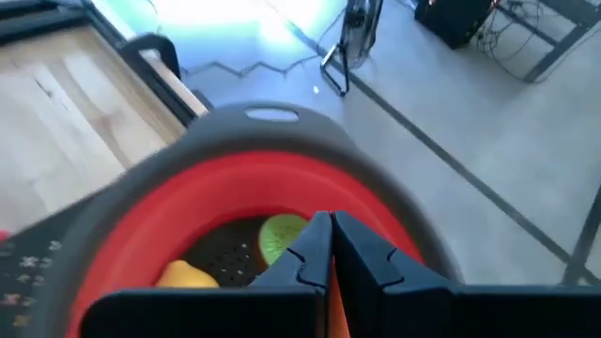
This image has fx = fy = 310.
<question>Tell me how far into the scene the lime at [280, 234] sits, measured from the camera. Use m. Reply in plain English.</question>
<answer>About 0.20 m.</answer>
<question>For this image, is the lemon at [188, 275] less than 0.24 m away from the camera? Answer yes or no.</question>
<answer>yes</answer>
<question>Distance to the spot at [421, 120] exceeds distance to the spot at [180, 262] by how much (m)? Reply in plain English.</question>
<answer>Something like 1.63 m.</answer>
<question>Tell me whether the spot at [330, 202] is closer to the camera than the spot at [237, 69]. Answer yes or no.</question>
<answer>yes</answer>
